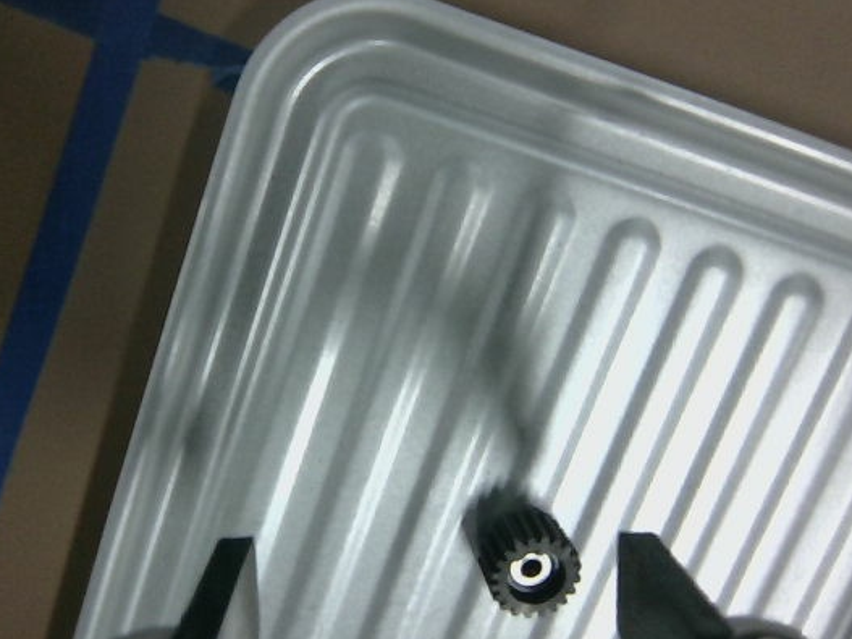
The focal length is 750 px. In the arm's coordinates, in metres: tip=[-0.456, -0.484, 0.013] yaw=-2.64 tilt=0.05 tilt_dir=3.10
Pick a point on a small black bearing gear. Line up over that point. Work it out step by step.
Small black bearing gear: pixel (527, 557)
Where the gripper would land: (425, 529)
Offset right in the image: about 0.022 m
Offset up in the image: about -0.004 m
Image right, in the arm's axes = (cos(yaw), sin(yaw)) = (cos(-2.64), sin(-2.64)) = (-0.877, -0.481)
Image up, in the arm's axes = (-sin(yaw), cos(yaw)) = (0.481, -0.877)
Move = offset right * image right + offset up * image up = 0.022 * (-0.877, -0.481) + (-0.004) * (0.481, -0.877) = (-0.021, -0.007) m
New position = tip + move = (-0.456, -0.484) + (-0.021, -0.007) = (-0.477, -0.491) m
Distance to move = sqrt((-0.021)^2 + (-0.007)^2) = 0.022 m
Lined up to begin with (within 0.02 m)? 0.022 >= 0.02, so no
